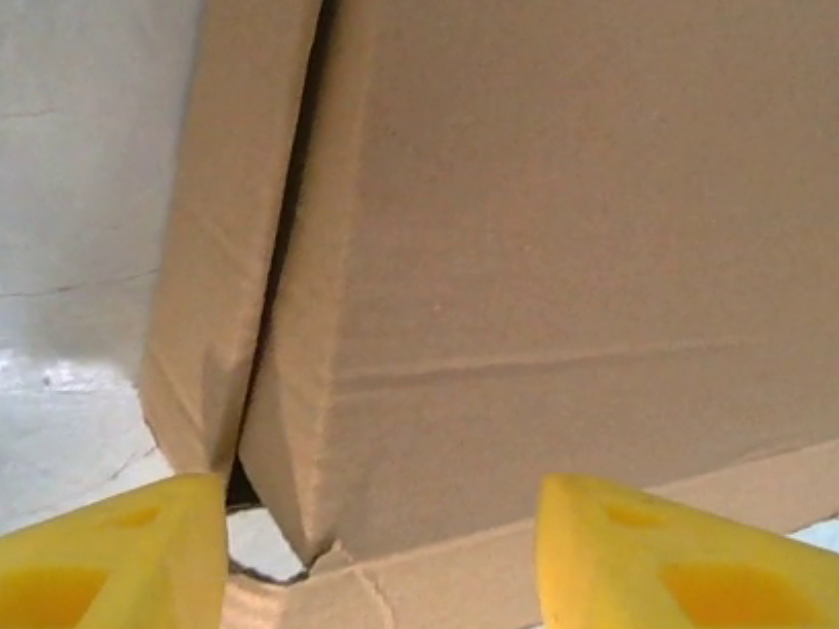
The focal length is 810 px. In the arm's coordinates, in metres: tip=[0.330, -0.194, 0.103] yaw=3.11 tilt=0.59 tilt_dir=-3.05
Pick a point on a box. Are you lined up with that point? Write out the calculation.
Box: at (599, 70)
Spot straight below the gripper: (230, 354)
Offset right in the picture ≈ 0.066 m
Offset up in the picture ≈ 0.038 m
Picture right, in the arm's axes = (cos(yaw), sin(yaw)) = (cos(3.11), sin(3.11)) = (-1.000, 0.032)
Picture up, in the arm's axes = (-sin(yaw), cos(yaw)) = (-0.032, -1.000)
Move = offset right × picture right + offset up × picture up = 0.066 × (-1.000, 0.032) + 0.038 × (-0.032, -1.000) = (-0.067, -0.036) m
Target = tip + move = (0.330, -0.194) + (-0.067, -0.036) = (0.263, -0.230) m
Length of the move = √((-0.067)² + (-0.036)²) = 0.076 m
Lined up (within 0.02 m)? 0.076 ≥ 0.02, so no
